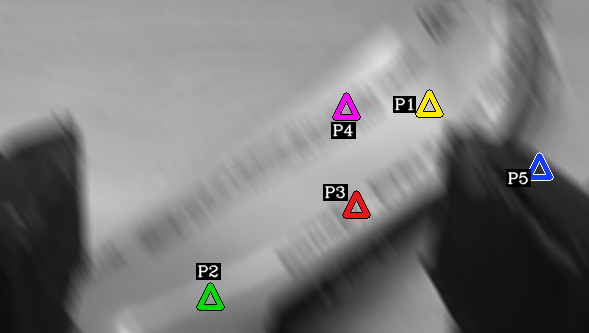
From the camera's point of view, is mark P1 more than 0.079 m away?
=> Yes.
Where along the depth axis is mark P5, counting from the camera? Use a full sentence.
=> Relative to the camera, mark P5 sits at a depth of 0.094 m.
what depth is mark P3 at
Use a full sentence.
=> In camera coordinates, mark P3 has a depth of 0.145 m.
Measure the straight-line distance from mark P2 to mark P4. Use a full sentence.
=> Mark P2 and mark P4 are 0.060 m apart.
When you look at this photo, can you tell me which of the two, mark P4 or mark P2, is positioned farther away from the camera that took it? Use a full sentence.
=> Between mark P4 and mark P2, the object deeper in the scene is mark P4.
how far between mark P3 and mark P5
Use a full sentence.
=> The straight-line distance between mark P3 and mark P5 is 0.054 m.
